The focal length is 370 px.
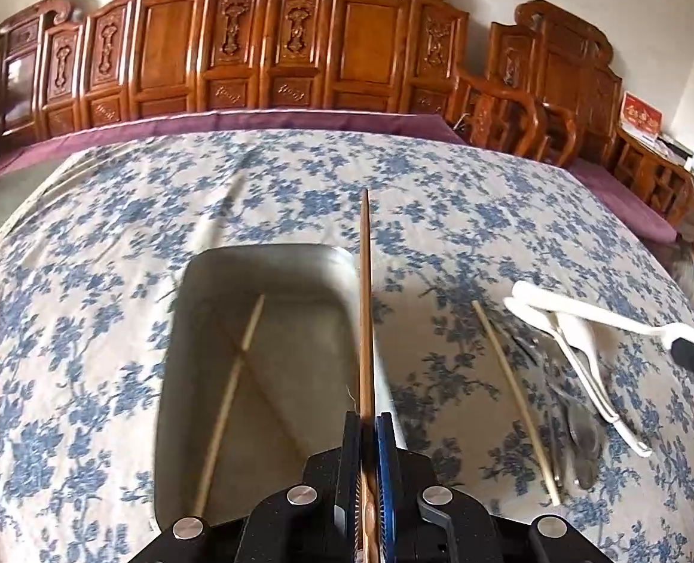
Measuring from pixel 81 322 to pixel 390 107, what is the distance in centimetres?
122.2

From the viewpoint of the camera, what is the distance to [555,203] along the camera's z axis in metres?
0.56

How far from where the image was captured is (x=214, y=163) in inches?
19.85

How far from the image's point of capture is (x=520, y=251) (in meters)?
0.41

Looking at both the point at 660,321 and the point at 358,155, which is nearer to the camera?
the point at 660,321

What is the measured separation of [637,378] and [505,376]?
0.555 feet

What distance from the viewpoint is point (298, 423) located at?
22.1 cm

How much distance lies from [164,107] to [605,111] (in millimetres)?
1801

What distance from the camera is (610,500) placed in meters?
0.18

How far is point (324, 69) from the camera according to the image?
112.4cm

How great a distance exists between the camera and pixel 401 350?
0.912 ft

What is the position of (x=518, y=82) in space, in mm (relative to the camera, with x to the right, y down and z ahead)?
(651, -818, 1190)

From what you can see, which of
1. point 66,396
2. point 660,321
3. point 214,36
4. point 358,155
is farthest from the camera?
point 214,36

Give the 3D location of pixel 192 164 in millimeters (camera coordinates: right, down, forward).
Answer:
(-232, -182, 503)

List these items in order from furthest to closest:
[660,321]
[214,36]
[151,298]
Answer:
[214,36] → [660,321] → [151,298]

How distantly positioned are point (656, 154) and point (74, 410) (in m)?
1.79

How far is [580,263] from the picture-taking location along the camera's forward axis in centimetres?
42.0

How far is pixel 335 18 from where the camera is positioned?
40.90 inches

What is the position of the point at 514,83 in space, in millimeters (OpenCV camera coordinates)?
(636, -810, 1194)

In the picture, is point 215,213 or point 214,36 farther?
point 214,36

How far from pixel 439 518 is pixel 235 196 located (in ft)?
1.42

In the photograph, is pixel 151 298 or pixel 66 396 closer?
pixel 66 396

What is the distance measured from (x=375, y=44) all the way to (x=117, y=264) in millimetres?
1174
